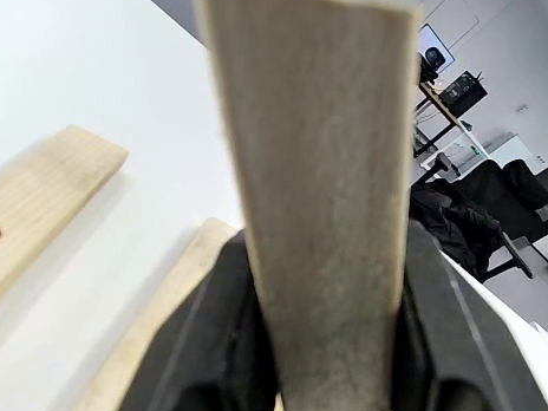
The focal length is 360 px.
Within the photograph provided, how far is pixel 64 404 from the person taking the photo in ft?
0.584

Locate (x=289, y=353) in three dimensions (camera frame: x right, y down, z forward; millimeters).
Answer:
(3, 26, 63)

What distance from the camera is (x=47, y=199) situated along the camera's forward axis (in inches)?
8.62

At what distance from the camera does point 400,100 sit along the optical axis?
5.1 centimetres

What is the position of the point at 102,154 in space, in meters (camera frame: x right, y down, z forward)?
(-0.121, -0.036, 0.265)

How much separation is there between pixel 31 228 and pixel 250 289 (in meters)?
0.188

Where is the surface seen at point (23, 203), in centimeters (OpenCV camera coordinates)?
(-13.7, -0.1, 20.8)

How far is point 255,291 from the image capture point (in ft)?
0.203

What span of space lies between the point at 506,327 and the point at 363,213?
2.8 cm

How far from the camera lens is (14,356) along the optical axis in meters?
0.178

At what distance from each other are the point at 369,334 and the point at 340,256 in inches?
0.60

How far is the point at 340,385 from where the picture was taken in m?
0.064

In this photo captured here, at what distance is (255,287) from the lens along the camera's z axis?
2.44 inches

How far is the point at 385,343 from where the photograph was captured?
0.195ft

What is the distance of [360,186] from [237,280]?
0.088ft

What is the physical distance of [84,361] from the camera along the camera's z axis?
19.4 cm

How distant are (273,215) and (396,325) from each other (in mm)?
28
